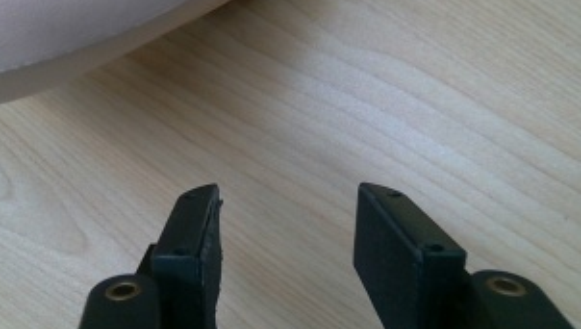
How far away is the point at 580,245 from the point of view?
0.533 ft

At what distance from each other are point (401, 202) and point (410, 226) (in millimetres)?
12

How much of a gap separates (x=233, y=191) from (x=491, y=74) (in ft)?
0.367

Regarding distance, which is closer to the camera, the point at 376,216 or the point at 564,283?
the point at 376,216

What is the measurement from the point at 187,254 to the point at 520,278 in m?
0.057

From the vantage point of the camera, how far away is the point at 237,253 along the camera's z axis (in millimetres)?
152

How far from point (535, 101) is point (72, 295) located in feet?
0.629

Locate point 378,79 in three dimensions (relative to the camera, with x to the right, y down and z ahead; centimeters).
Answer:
(3.4, -3.3, 17.0)

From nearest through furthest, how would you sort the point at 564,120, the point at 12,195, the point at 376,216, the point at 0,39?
the point at 0,39
the point at 376,216
the point at 12,195
the point at 564,120

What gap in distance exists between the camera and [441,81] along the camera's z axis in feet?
0.565

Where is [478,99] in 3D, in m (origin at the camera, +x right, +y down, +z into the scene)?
(0.073, -0.025, 0.172)

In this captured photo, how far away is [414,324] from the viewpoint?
7.6 cm

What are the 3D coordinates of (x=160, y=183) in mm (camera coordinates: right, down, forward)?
(-49, 7, 155)

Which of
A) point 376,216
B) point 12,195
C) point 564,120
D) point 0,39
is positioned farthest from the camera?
point 564,120

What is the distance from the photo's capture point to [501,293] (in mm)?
69

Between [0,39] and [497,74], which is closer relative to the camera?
[0,39]

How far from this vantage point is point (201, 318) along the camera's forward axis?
72mm

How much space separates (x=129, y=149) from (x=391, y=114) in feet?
0.335

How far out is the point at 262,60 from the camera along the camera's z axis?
0.552 ft

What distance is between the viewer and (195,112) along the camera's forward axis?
0.531ft

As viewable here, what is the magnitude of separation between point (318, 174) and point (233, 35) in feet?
0.215

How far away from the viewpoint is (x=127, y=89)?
0.162 meters

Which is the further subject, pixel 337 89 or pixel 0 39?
pixel 337 89
